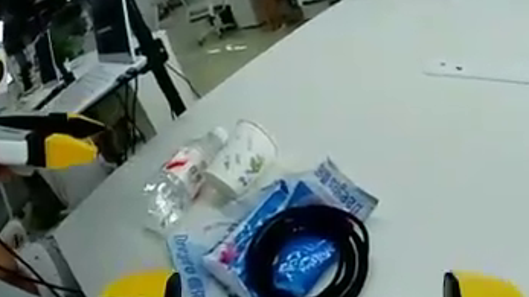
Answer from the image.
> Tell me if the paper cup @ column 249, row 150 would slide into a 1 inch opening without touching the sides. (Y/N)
N
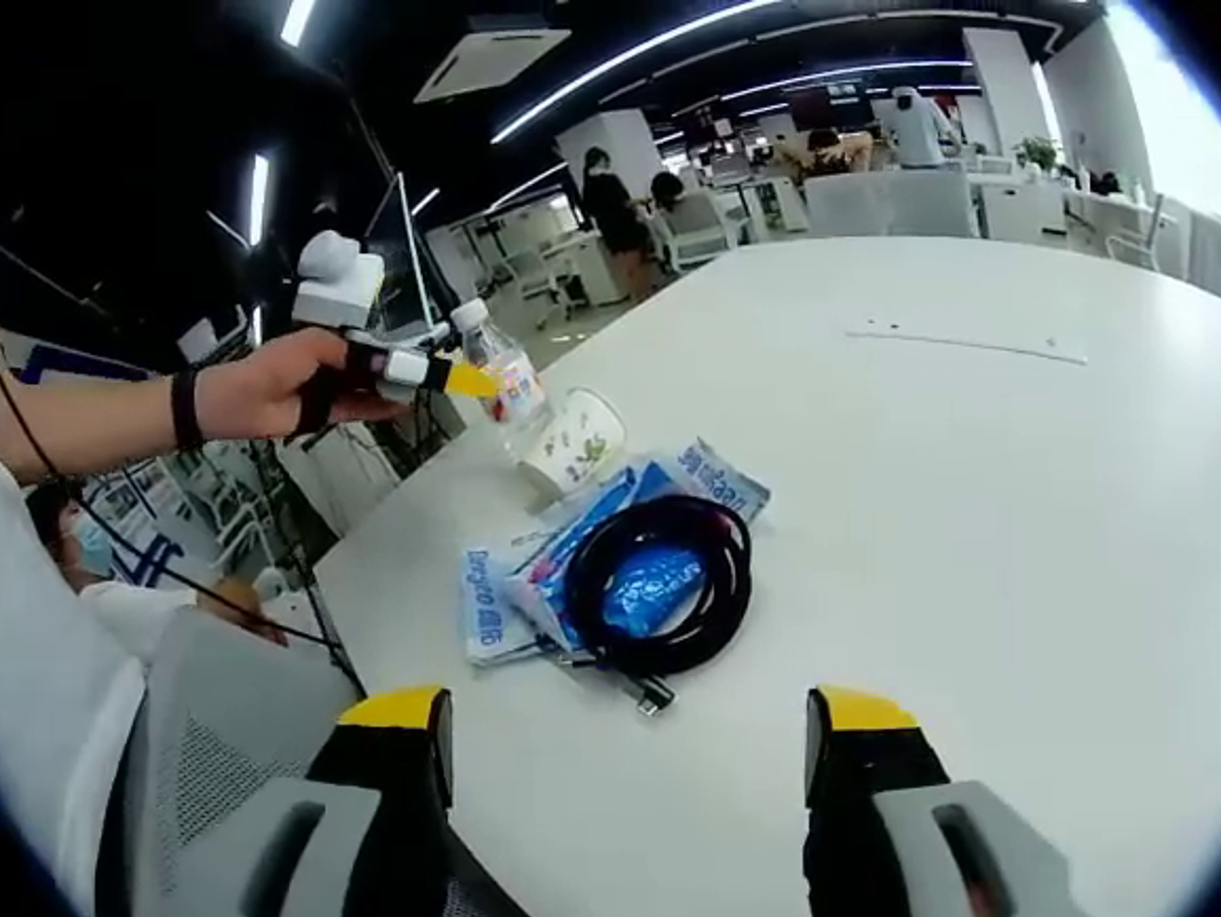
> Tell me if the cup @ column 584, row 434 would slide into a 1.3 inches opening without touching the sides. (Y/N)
N
